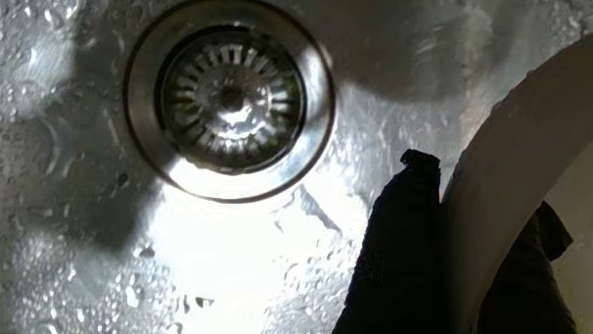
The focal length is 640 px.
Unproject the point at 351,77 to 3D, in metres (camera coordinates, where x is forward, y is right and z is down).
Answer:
(0.402, 0.036, -0.054)

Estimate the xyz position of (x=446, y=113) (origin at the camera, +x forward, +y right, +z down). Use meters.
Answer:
(0.409, 0.098, -0.035)

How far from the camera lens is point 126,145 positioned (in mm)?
398

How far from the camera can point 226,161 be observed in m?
0.405

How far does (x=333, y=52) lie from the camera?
1.309 ft

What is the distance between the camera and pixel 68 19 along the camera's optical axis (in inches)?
15.05

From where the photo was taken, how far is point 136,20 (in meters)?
0.386

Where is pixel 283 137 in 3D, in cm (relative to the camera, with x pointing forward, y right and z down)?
(40.6, -0.6, -1.7)

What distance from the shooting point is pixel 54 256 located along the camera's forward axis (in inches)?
15.98

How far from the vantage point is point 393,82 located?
15.92 inches

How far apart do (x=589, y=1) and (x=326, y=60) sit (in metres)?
0.178

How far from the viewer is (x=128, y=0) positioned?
15.12 inches

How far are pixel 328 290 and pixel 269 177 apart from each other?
0.086 m

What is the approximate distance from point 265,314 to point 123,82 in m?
0.169

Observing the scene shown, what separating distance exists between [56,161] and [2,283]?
83 millimetres

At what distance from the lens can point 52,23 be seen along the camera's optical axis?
0.382 metres

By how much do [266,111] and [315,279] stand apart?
4.50 inches

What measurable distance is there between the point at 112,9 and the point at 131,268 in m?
0.153
